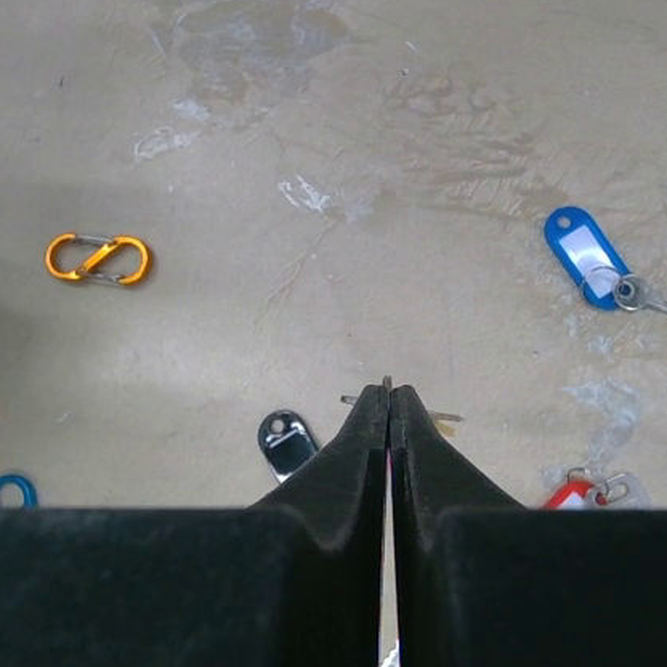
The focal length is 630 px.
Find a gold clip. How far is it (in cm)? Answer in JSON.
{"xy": [106, 244], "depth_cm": 29.0}
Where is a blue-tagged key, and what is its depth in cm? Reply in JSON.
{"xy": [587, 255], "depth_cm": 26.5}
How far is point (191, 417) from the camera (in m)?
0.281
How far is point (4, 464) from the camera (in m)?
0.289
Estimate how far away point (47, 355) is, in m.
0.292
